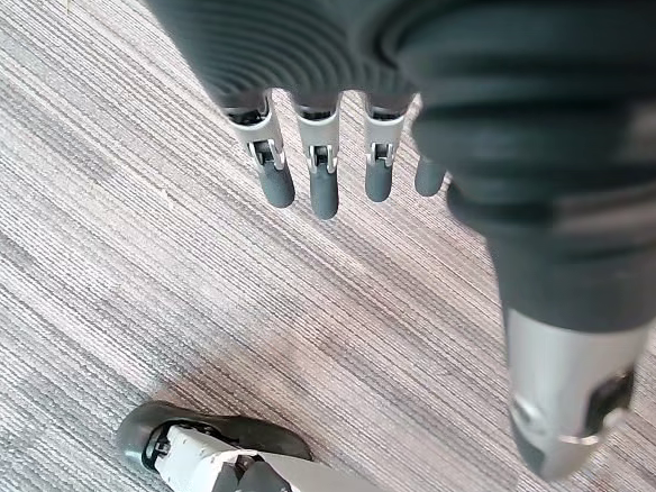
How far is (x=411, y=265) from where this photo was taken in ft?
1.45

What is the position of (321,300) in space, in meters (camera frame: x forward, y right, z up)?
(0.410, -0.007, -0.066)

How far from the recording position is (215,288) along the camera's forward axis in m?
0.40

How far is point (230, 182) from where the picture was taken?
43.0 cm

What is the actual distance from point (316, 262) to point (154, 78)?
1.002 feet

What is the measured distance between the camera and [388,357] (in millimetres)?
404

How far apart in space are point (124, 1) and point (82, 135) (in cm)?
19.9

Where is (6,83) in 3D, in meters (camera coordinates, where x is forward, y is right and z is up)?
(0.411, -0.367, 0.185)

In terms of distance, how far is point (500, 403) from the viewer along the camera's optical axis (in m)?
0.41

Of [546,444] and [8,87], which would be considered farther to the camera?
[8,87]

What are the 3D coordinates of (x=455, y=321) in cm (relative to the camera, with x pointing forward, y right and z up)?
(43.1, 16.6, -9.8)

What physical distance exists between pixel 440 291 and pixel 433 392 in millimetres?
126

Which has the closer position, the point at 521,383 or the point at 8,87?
the point at 521,383

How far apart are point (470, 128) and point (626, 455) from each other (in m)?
0.61

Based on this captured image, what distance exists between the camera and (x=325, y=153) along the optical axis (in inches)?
5.70

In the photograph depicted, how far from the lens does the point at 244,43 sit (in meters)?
0.07

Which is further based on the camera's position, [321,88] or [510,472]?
[510,472]

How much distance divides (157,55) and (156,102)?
69 millimetres

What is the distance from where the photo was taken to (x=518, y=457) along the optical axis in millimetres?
401

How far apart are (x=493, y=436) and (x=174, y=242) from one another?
448 mm

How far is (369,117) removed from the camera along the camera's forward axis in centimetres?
13.3
